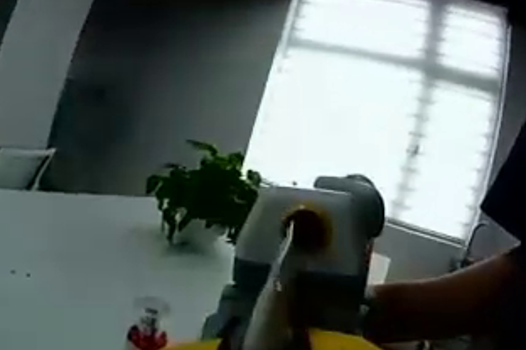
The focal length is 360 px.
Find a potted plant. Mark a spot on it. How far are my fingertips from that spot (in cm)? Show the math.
Where the fingertips would meet: at (253, 307), depth ≈ 12.4 cm
Potted plant: at (206, 199), depth ≈ 106.1 cm
Ahead = object depth - fingertip depth = 106.1 - 12.4 = 93.7 cm
Right of the fingertips ≈ -15.8 cm
Down from the fingertips ≈ 3.8 cm
Straight-line distance = sqrt(ahead^2 + right^2 + down^2) = sqrt(93.7^2 + (-15.8)^2 + 3.8^2) = 95.1 cm
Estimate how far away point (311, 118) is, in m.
2.643
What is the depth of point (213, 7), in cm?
299.1
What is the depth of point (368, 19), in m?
2.549
